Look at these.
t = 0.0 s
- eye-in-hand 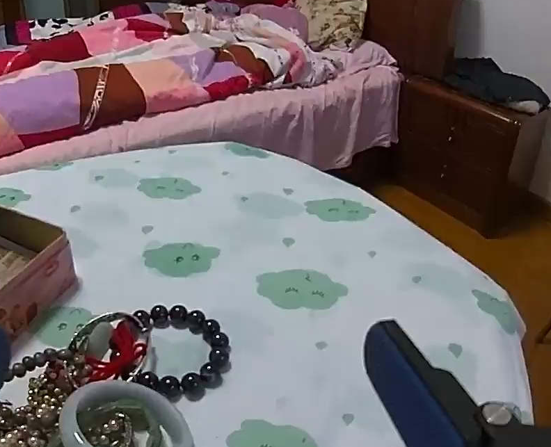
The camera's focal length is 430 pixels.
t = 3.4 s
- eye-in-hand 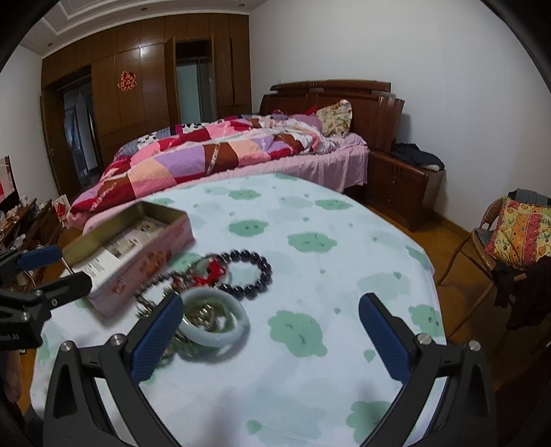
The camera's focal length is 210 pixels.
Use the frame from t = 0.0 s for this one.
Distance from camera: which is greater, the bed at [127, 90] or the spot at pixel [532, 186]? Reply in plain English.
The spot at pixel [532, 186], it's more distant.
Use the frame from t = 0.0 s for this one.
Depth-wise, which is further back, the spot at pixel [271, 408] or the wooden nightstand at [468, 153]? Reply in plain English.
The wooden nightstand at [468, 153], I'd say.
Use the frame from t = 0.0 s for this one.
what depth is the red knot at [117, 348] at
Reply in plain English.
Maybe 25.8 cm.
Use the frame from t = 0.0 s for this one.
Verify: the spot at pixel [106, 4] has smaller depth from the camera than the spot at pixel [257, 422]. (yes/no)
No
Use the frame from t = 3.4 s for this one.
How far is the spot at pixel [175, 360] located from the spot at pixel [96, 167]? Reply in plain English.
It's about 505.8 cm.
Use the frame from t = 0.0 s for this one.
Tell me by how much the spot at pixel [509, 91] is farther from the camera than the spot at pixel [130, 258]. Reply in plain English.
by 100.8 cm
